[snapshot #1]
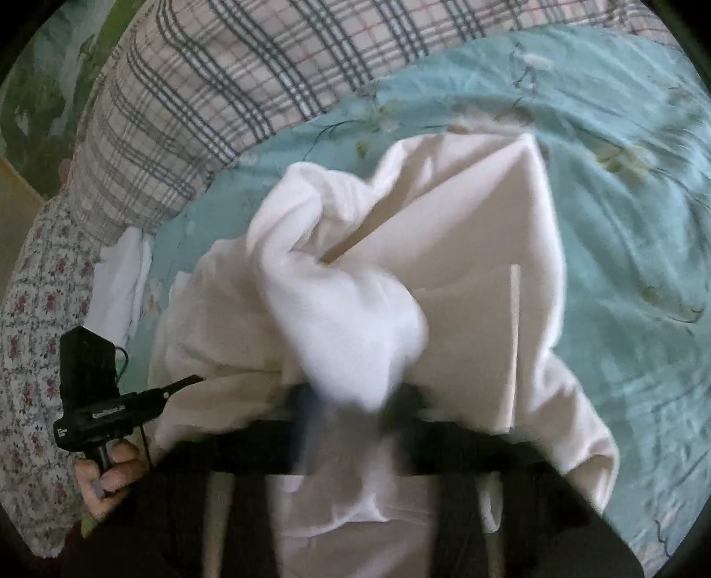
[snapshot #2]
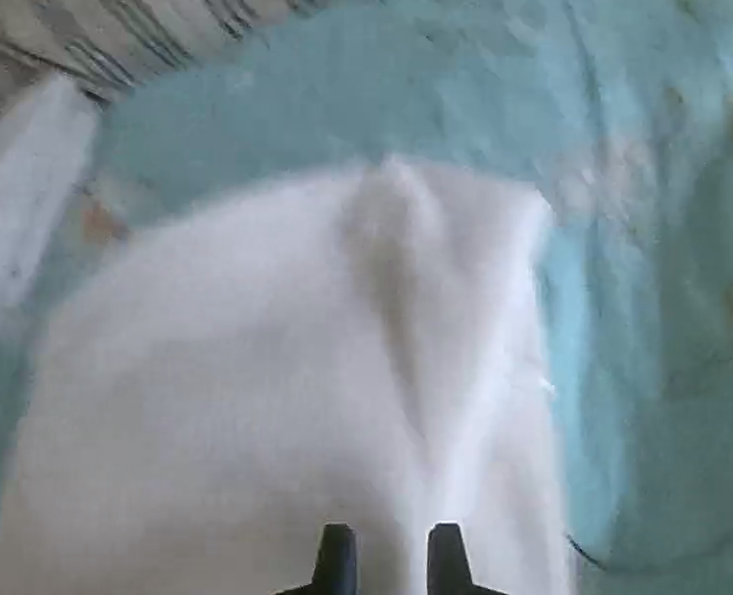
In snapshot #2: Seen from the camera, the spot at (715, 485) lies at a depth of 19.7 cm.
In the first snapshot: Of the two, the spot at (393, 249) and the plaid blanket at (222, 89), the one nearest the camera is the spot at (393, 249).
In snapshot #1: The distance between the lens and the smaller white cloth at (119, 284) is 46.2 cm.
